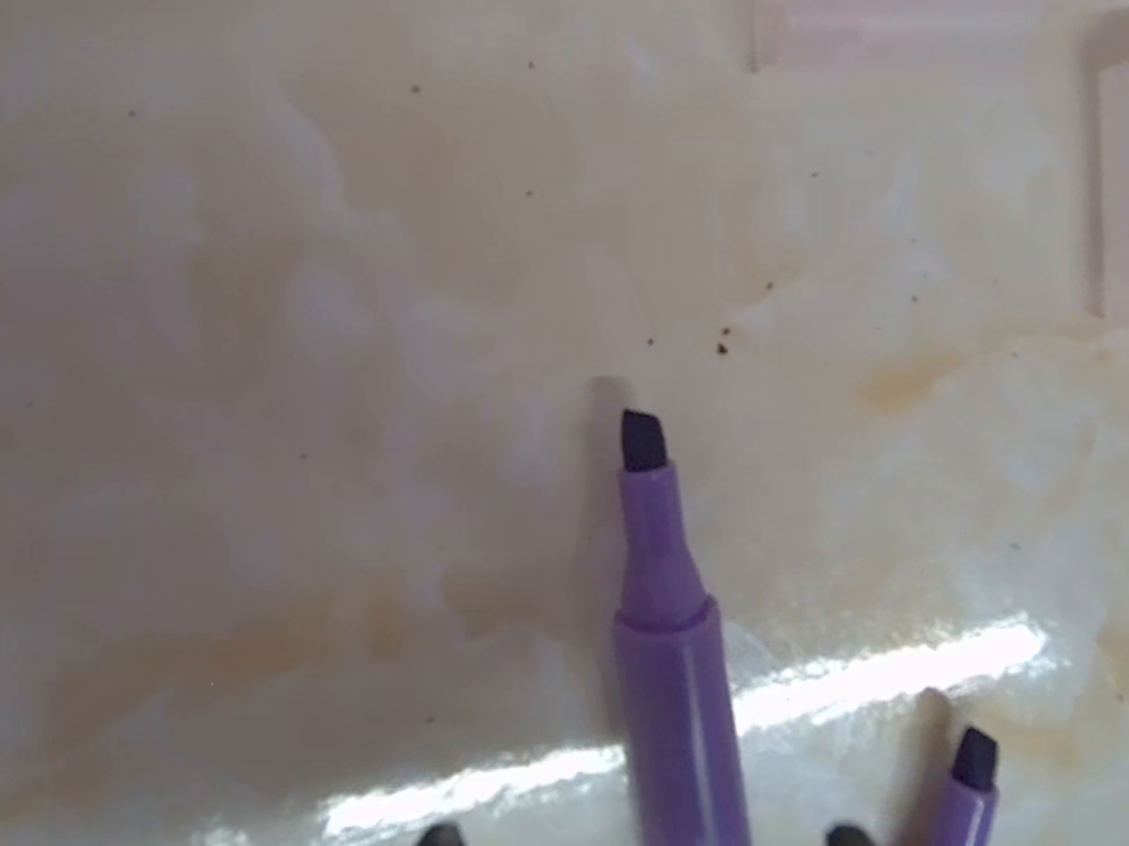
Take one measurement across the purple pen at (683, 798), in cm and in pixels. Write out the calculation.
Actual size ≈ 1.5 cm
Edge pixels: (639, 805), (743, 790)
Apparent size = √((743 − 639)² + (805 − 790)²) = 105 px
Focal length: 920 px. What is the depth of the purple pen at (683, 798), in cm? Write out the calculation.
Distance from the camera = focal length × actual size ÷ apparent size = 920 × 1.5 ÷ 105 = 13.1 cm
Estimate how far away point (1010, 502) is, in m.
0.141
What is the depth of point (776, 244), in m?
0.132
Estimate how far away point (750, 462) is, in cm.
13.4
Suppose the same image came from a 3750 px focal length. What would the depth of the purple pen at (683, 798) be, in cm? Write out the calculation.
Distance from the camera = focal length × actual size ÷ apparent size = 3750 × 1.5 ÷ 105 = 53.6 cm
